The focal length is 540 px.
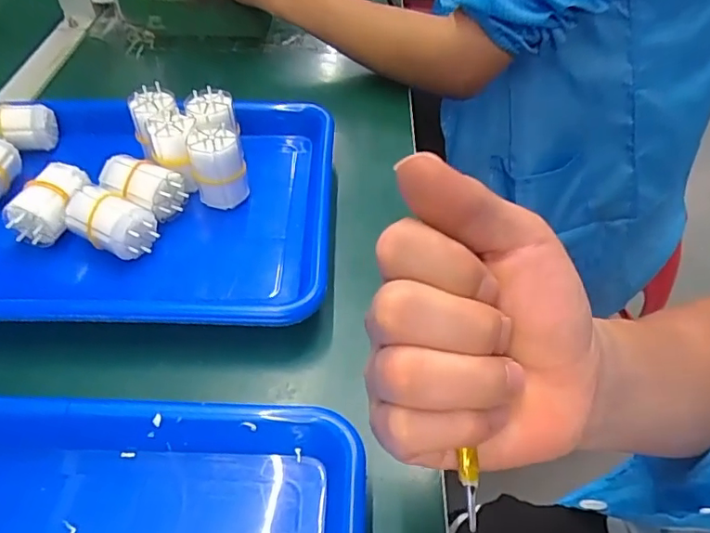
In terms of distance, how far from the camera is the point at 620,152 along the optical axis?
0.657 meters

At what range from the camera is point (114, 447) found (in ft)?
1.015

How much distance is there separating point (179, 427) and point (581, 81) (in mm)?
553

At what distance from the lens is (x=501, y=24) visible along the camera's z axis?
49.3 cm

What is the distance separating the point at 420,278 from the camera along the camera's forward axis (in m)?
0.187

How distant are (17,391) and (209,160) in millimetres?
205

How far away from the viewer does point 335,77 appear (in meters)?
0.634

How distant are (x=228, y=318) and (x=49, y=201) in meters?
0.173

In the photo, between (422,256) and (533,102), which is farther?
(533,102)

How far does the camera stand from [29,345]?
14.30 inches

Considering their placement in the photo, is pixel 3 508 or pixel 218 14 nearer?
pixel 3 508

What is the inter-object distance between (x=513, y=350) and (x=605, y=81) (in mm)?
514

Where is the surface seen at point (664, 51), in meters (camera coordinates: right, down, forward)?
(0.330, -0.230, 0.577)

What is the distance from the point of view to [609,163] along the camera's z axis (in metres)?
0.665

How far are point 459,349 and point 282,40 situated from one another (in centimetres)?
58.7

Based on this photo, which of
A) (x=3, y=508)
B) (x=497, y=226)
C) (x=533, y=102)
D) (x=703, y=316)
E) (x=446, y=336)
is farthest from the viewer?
(x=533, y=102)

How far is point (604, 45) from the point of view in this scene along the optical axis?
22.85 inches

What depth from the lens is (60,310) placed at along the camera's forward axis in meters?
0.340

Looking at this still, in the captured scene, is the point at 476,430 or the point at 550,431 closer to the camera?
the point at 476,430

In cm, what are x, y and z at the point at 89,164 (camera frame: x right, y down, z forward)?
(-25.6, -9.8, 52.1)

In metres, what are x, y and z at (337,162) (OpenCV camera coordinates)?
(-0.019, -0.113, 0.582)

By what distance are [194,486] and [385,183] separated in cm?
37.5

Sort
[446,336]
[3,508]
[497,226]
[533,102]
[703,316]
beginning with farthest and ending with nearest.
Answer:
[533,102], [703,316], [3,508], [497,226], [446,336]
